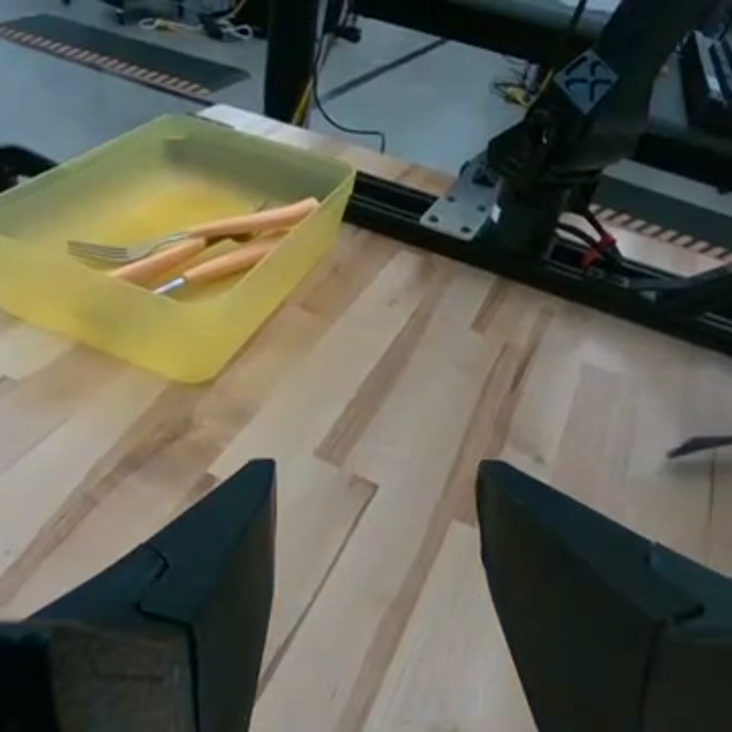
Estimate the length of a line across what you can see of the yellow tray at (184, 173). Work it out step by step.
Real size ≈ 20.9 cm
Opposite edges: (4, 193), (295, 282)
Size in the image = √((295 − 4)² + (282 − 193)²) = 304 px
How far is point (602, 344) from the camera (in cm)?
51.4
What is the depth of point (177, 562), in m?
0.069
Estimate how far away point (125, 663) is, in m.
0.043
